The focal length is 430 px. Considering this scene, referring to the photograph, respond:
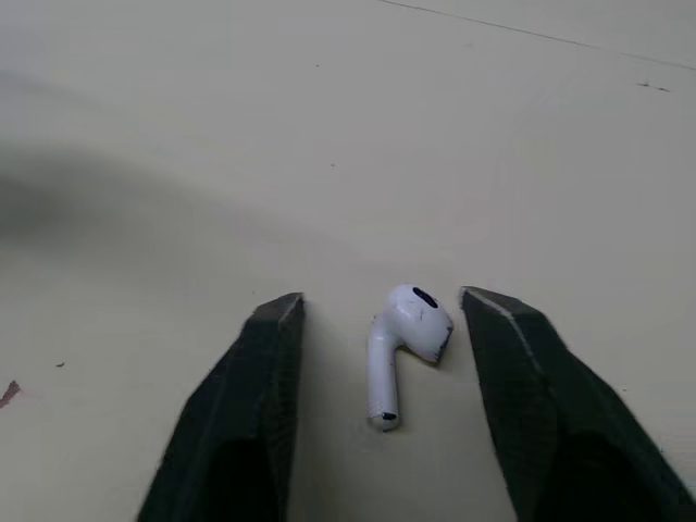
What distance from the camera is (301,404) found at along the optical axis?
0.304 feet

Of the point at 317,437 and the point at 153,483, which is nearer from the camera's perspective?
the point at 153,483

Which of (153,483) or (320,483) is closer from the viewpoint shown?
(153,483)

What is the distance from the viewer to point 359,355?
9.9 centimetres

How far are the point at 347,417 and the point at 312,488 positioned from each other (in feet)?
0.051

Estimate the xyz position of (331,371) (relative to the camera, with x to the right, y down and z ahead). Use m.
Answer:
(-0.004, 0.025, 0.097)

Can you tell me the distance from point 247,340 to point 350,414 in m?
0.032

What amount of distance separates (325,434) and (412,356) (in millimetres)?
27

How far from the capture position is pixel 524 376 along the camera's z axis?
0.222 feet

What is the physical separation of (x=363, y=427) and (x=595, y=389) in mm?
46

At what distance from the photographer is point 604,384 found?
66 mm

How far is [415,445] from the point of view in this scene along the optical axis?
0.287 feet

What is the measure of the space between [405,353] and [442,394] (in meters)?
0.012

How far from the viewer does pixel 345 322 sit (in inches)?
4.08

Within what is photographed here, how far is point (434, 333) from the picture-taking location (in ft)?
0.311

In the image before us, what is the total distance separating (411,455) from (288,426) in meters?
0.029

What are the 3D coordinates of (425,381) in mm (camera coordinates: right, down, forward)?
(17, 27, 96)

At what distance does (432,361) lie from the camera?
9.7cm

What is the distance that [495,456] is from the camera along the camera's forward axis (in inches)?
3.23

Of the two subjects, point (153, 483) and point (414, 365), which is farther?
point (414, 365)

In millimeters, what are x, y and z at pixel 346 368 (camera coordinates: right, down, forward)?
(0, 24, 97)
